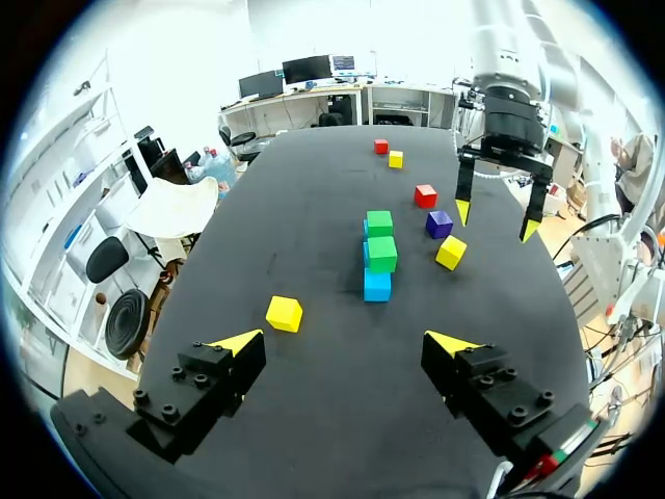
Input: Identify the one closer to the camera: the green cubes seen at x=381, y=250 or the spot at x=293, y=134.
Output: green cubes seen at x=381, y=250
Input: For this image, determine the depth of the spot at x=306, y=74. Report lengths in centimeters.
Output: 210.5
Input: Depth to the spot at x=169, y=179, please. Report lengths in centimeters.
Output: 121.8
Input: Answer this for the image: the spot at x=232, y=300 closer to the camera than the spot at x=321, y=364? Return a boolean.
Output: False
Input: Depth reading at the spot at x=244, y=286 in centimeters?
Output: 29.2
Input: How far off is the spot at x=179, y=209 from whoever took this picture in centimeters?
Output: 102.9
